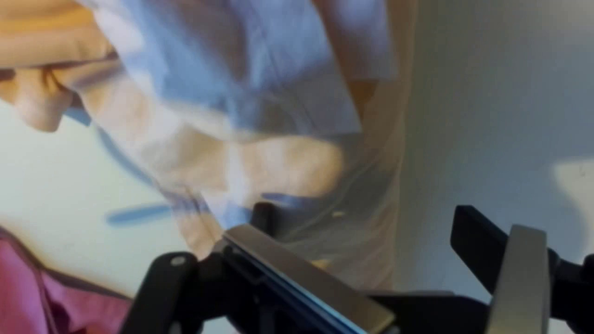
Question: Need the farther of point (568, 80) and point (13, 140) from the camera.
Answer: point (13, 140)

Question: Is it more than 300 mm from the camera to point (566, 195)? Write 1 for yes and 0 for no.
Answer: 0

Question: Can you tell how much farther the camera is from point (544, 139) than from point (46, 70), in millimeters?
Answer: 35 mm

Question: How far from the camera would you say point (37, 249) is, in millimeters?
Answer: 244 mm

Question: From where this photo was taken, how far away is point (475, 125), in millimeters?
Answer: 182 mm

Question: How far apart, point to point, are point (566, 195) and point (37, 249), in millimeters?
Answer: 349 mm

